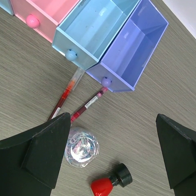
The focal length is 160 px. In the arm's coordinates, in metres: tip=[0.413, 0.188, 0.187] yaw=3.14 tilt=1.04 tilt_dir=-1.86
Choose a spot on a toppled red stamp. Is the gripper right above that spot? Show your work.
Toppled red stamp: at (107, 185)
Where the gripper would land: (75, 115)
Gap right in the image ≈ 0.058 m
Gap up in the image ≈ -0.128 m
Image right, in the arm's axes = (cos(yaw), sin(yaw)) = (cos(3.14), sin(3.14)) = (-1.000, 0.002)
Image up, in the arm's axes = (-sin(yaw), cos(yaw)) = (-0.002, -1.000)
Move = gap right × image right + gap up × image up = 0.058 × (-1.000, 0.002) + (-0.128) × (-0.002, -1.000) = (-0.058, 0.128) m
Target = tip + move = (0.413, 0.188) + (-0.058, 0.128) = (0.355, 0.316) m
Length of the move = √((-0.058)² + 0.128²) = 0.141 m
Lined up (within 0.02 m)? 0.141 ≥ 0.02, so no
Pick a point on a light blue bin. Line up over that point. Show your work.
Light blue bin: at (94, 29)
Where the gripper would land: (75, 115)
Gap right in the image ≈ 0.032 m
Gap up in the image ≈ 0.172 m
Image right, in the arm's axes = (cos(yaw), sin(yaw)) = (cos(3.14), sin(3.14)) = (-1.000, 0.002)
Image up, in the arm's axes = (-sin(yaw), cos(yaw)) = (-0.002, -1.000)
Move = gap right × image right + gap up × image up = 0.032 × (-1.000, 0.002) + 0.172 × (-0.002, -1.000) = (-0.032, -0.172) m
Target = tip + move = (0.413, 0.188) + (-0.032, -0.172) = (0.381, 0.016) m
Length of the move = √((-0.032)² + (-0.172)²) = 0.175 m
Lined up before the move (within 0.02 m)? 0.175 ≥ 0.02, so no
